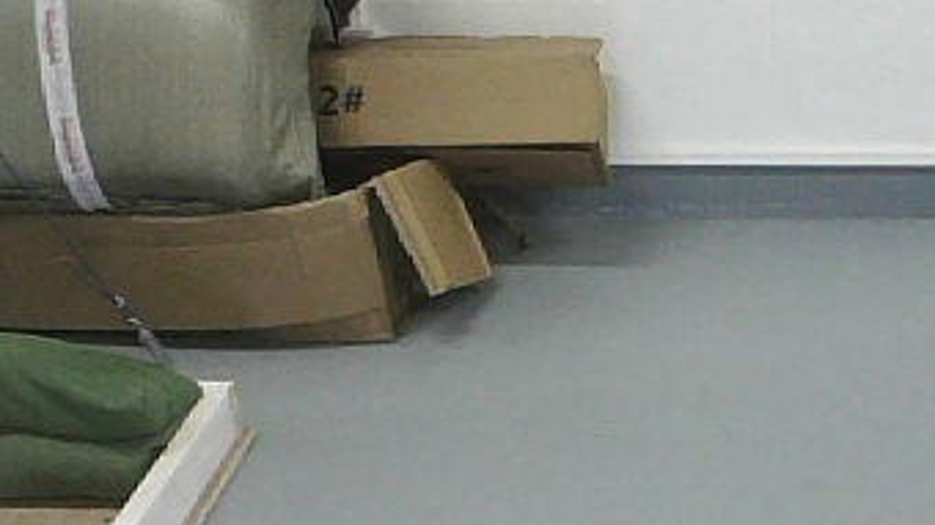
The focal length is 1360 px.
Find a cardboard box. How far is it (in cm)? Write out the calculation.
Position in the image: (507, 108)
Opposite edges: (459, 39), (459, 177)
Apparent span = 177 - 39 = 138 px
True span ≈ 24.5 cm
Distance = focal length × true span / apparent span = 1360 × 24.5 / 138 = 241.4 cm
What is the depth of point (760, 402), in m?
2.034
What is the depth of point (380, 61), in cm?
232.8
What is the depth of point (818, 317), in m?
2.284
